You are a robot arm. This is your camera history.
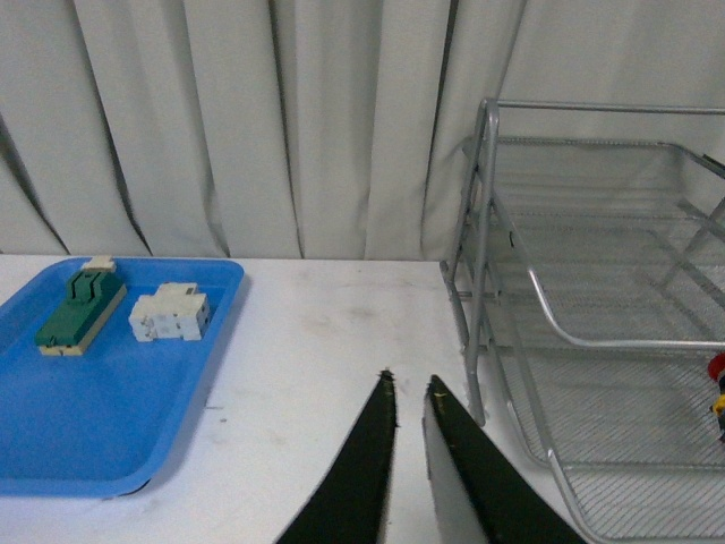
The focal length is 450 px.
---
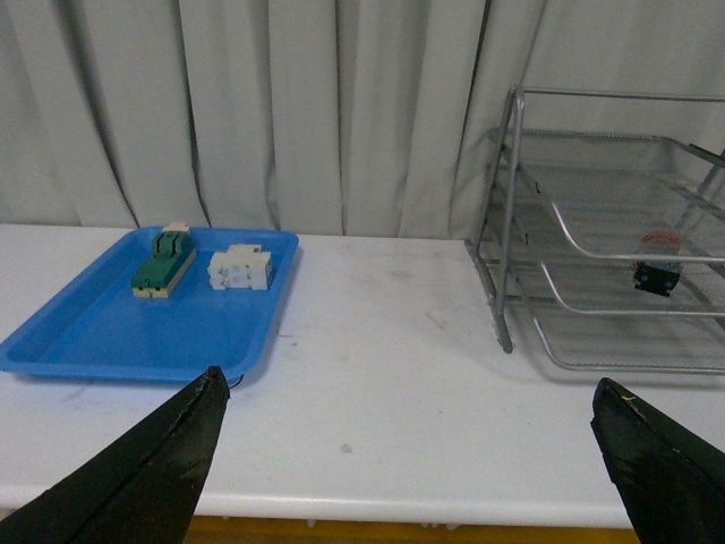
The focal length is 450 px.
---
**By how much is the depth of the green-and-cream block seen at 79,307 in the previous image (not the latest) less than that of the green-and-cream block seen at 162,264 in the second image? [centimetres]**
8.5 cm

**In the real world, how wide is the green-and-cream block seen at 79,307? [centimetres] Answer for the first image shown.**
5.4 cm

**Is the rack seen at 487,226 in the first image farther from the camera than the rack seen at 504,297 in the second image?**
no

